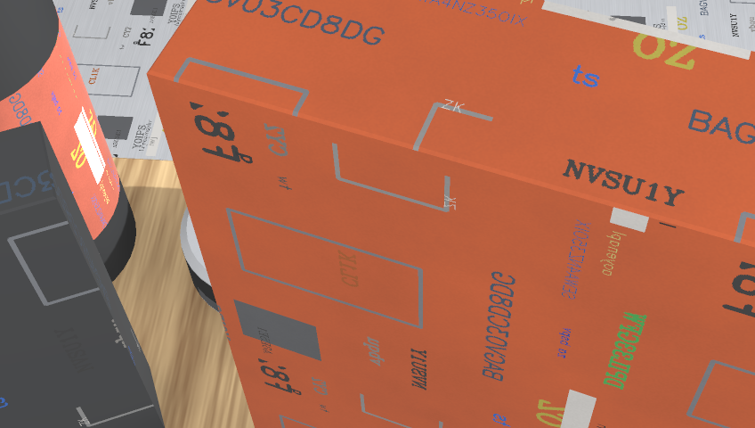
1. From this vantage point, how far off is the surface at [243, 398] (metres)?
0.539
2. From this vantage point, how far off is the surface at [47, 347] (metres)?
0.440
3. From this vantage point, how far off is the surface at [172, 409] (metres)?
0.537
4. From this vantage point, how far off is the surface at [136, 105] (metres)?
1.590
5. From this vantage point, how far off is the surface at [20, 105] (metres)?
0.458
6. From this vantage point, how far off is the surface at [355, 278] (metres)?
0.326
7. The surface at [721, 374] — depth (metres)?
0.292
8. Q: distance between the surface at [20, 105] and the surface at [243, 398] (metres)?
0.178
